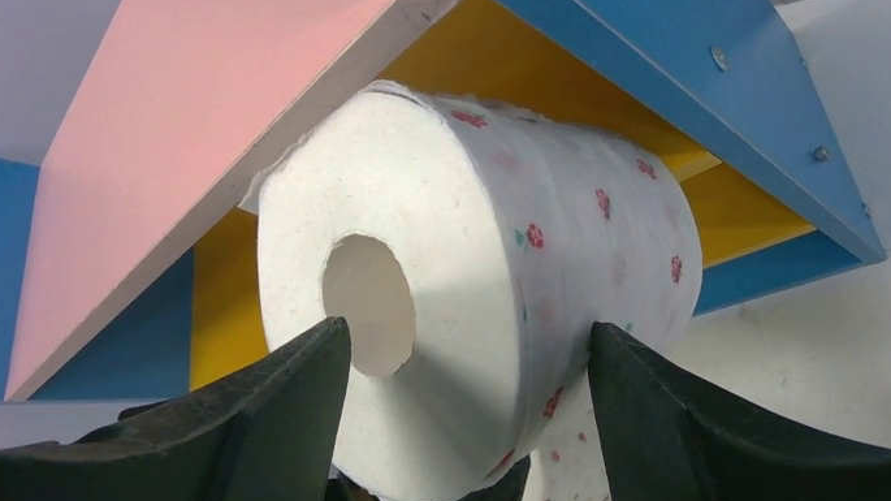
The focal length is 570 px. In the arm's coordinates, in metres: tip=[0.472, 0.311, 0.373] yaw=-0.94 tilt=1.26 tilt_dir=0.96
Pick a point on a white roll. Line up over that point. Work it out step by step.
White roll: pixel (476, 228)
Where the gripper would land: (831, 371)
Gap right in the image ≈ 0.026 m (measured in the arm's xy plane; from this camera angle, the point appears left of the landing spot)
Gap up in the image ≈ 0.016 m
Image right, in the arm's axes = (cos(yaw), sin(yaw)) = (cos(-0.94), sin(-0.94)) = (0.590, -0.808)
Image up, in the arm's axes = (-sin(yaw), cos(yaw)) = (0.808, 0.590)
Move = gap right × image right + gap up × image up = 0.026 × (0.590, -0.808) + 0.016 × (0.808, 0.590) = (0.028, -0.012) m
New position = tip + move = (0.472, 0.311) + (0.028, -0.012) = (0.500, 0.299) m
Length of the move = √(0.028² + (-0.012)²) = 0.030 m
Already lined up (within 0.02 m)? 0.030 ≥ 0.02, so no
